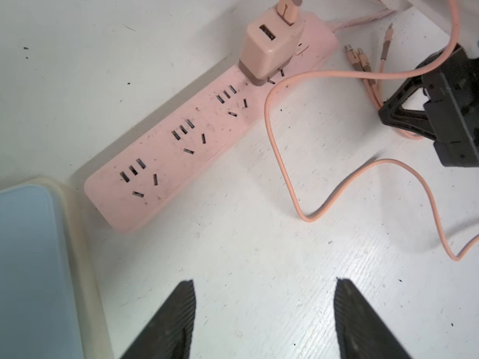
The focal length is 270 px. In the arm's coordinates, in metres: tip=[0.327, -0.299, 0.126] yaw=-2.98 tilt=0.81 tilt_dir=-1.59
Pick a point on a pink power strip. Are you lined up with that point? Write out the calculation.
Pink power strip: at (143, 178)
Going straight down, the gripper lands at: (240, 264)
Gap right in the image ≈ -0.069 m
Gap up in the image ≈ 0.054 m
Image right, in the arm's axes = (cos(yaw), sin(yaw)) = (cos(-2.98), sin(-2.98)) = (-0.987, -0.161)
Image up, in the arm's axes = (-sin(yaw), cos(yaw)) = (0.161, -0.987)
Move = gap right · image right + gap up · image up = -0.069 · (-0.987, -0.161) + 0.054 · (0.161, -0.987) = (0.077, -0.042) m
New position = tip + move = (0.327, -0.299) + (0.077, -0.042) = (0.404, -0.341) m
Length of the move = √(0.077² + (-0.042)²) = 0.088 m
Lined up (within 0.02 m)? 0.088 ≥ 0.02, so no
